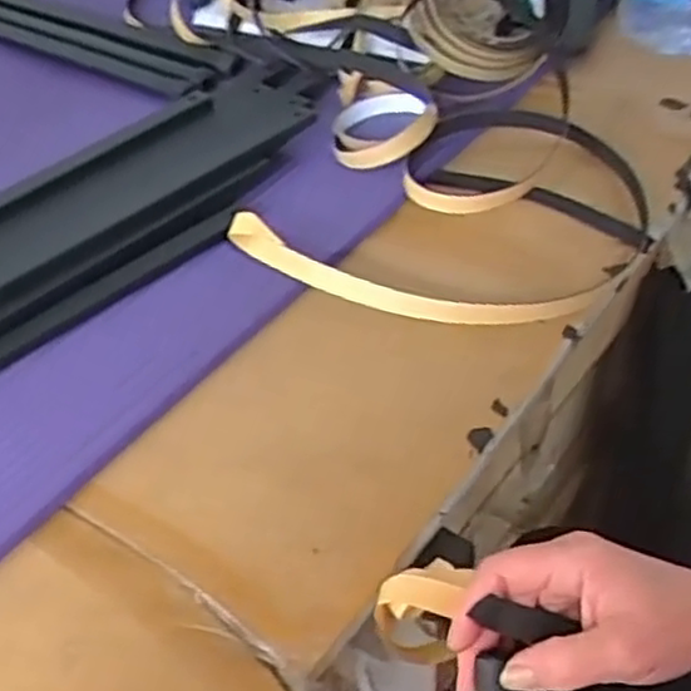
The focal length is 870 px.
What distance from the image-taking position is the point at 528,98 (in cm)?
73.5

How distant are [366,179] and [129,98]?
290 mm

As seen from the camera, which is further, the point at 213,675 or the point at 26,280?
the point at 26,280

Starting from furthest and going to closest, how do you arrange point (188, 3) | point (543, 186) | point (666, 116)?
point (188, 3), point (666, 116), point (543, 186)

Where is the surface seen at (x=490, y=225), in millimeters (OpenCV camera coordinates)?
(98, -81, 591)

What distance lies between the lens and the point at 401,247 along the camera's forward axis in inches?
23.06

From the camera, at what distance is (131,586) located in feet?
1.356

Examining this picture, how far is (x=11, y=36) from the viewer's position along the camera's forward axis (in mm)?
885

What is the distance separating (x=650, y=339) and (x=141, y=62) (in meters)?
0.574

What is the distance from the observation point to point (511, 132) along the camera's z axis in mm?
673

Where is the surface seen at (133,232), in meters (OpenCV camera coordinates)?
(-0.147, -0.078, 0.601)

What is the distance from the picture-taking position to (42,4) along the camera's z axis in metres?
0.952

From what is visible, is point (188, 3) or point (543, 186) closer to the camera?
point (543, 186)

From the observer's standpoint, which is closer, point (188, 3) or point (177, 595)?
point (177, 595)

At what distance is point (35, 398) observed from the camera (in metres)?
0.504

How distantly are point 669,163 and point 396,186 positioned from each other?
209 millimetres

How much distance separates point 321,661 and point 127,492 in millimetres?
136

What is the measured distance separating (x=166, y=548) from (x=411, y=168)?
1.117 ft

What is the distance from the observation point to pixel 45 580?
0.422 metres

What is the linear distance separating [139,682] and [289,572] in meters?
0.085

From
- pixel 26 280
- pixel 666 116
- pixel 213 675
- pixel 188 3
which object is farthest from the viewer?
pixel 188 3

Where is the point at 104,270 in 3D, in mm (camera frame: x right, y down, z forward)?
(-159, -50, 574)

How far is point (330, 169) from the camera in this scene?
0.662 m
